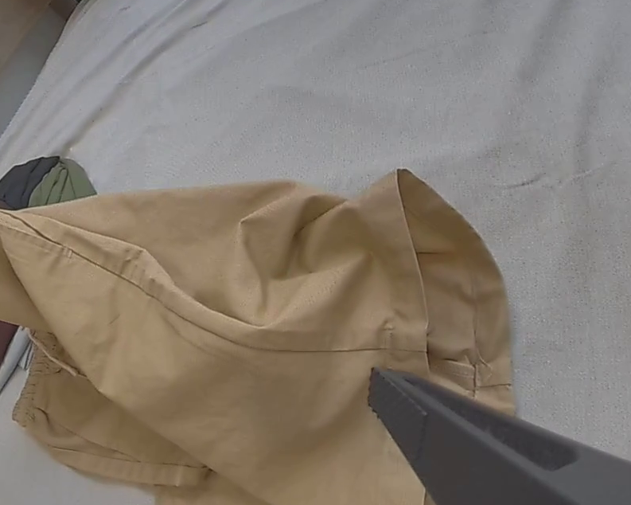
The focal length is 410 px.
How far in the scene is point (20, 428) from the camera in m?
0.36

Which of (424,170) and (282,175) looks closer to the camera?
(424,170)

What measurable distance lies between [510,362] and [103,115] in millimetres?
622

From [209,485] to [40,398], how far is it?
0.21m

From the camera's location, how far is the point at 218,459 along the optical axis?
236 millimetres

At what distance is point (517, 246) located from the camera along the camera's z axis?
0.848 ft

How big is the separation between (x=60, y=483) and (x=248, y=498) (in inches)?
7.79

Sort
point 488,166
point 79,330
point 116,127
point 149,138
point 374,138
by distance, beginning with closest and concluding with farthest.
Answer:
1. point 79,330
2. point 488,166
3. point 374,138
4. point 149,138
5. point 116,127

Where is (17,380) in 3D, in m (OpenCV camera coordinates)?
(-0.332, 0.169, 0.398)

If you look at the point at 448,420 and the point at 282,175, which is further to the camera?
the point at 282,175

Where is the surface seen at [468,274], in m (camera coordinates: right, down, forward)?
(0.090, 0.014, 0.251)

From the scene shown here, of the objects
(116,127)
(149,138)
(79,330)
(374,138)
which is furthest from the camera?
(116,127)

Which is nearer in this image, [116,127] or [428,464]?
[428,464]

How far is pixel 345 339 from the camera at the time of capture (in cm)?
23.3

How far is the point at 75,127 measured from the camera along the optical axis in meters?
0.59

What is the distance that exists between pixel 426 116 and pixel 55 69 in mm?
942

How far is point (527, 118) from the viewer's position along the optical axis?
0.29 meters

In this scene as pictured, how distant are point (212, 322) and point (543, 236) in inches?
7.94

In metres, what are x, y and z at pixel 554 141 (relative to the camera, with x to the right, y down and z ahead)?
(0.167, -0.066, 0.271)

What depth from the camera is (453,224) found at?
0.822ft

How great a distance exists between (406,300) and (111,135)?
0.49 metres

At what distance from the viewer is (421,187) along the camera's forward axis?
252 mm

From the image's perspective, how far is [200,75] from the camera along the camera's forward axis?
498 mm
